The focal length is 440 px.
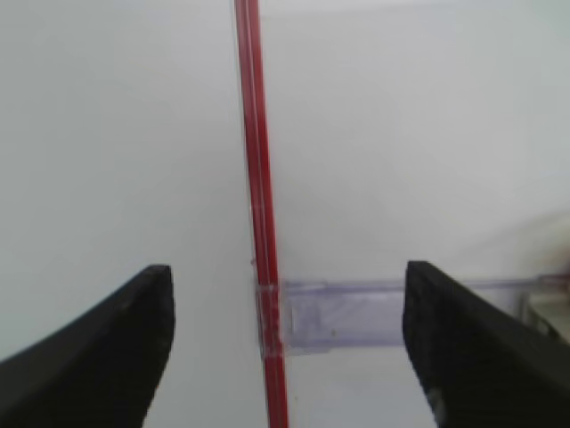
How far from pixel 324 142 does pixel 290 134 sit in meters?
0.017

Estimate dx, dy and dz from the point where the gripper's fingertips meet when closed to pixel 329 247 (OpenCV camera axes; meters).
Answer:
(0.021, 0.000, 0.100)

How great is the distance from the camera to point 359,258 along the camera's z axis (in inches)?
8.75

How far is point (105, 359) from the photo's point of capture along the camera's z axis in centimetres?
8.0

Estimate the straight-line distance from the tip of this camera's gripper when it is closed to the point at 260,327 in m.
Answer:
0.124

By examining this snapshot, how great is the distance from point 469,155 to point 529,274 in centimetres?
6.9

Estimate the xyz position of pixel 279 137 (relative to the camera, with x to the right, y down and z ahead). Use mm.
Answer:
(-3, -26, 208)

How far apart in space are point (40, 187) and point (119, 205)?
0.040 m

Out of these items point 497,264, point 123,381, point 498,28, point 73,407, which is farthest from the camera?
point 497,264

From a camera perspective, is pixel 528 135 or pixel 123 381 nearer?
pixel 123 381

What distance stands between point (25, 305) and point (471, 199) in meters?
0.241

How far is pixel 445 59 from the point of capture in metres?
0.194

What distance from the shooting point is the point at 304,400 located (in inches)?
9.74

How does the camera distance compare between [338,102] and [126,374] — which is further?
[338,102]

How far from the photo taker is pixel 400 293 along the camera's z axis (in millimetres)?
226

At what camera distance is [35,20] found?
200 millimetres

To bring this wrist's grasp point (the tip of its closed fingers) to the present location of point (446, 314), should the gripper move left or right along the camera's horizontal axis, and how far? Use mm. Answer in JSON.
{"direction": "right", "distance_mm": 33}

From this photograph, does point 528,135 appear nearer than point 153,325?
No

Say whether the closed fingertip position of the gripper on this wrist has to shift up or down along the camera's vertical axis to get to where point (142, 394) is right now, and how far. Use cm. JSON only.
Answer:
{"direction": "down", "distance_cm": 1.7}

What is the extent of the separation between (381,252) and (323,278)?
0.033m

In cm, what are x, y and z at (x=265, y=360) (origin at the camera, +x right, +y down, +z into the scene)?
(-1.1, 9.2, 24.1)

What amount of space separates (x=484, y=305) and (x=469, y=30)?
141mm

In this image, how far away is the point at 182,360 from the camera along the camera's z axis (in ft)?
0.803

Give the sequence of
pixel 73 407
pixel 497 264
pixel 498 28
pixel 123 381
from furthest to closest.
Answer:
pixel 497 264 → pixel 498 28 → pixel 123 381 → pixel 73 407

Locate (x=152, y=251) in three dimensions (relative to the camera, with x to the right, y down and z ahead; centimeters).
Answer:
(-6.9, 3.0, 22.8)

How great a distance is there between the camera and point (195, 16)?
196 millimetres

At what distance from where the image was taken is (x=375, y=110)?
20.2 cm
